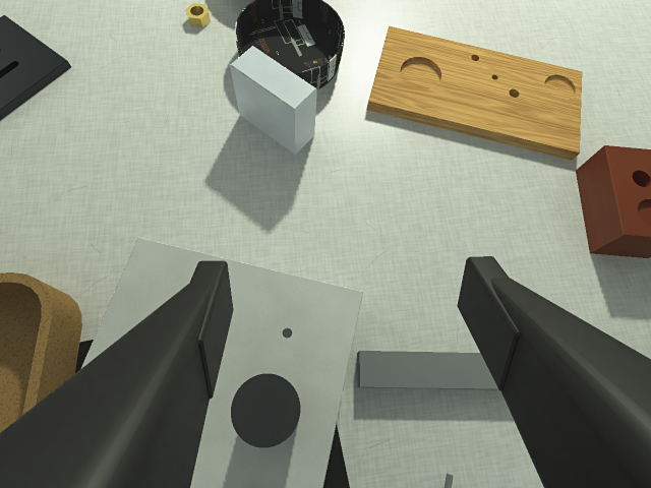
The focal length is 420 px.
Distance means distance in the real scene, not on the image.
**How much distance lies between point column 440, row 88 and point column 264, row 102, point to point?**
~16.6cm

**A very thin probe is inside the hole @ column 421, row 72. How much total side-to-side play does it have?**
~3.9cm

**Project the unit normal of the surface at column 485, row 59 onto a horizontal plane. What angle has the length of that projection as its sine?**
~0°

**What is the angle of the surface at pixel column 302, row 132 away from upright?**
~0°

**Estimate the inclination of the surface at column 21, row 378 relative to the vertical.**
~90°

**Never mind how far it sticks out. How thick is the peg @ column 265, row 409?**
~3.1cm

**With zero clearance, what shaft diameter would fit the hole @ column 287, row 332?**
~0.6cm

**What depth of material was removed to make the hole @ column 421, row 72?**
~0.5cm

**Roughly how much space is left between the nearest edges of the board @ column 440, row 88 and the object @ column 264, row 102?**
~5.6cm

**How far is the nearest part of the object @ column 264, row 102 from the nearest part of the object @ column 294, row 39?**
~0.8cm

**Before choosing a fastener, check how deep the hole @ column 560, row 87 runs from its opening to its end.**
~0.3cm

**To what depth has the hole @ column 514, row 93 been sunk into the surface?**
~0.6cm

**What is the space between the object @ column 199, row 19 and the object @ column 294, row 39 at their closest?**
~4.1cm

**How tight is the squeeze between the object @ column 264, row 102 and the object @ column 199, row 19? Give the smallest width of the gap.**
~10.0cm

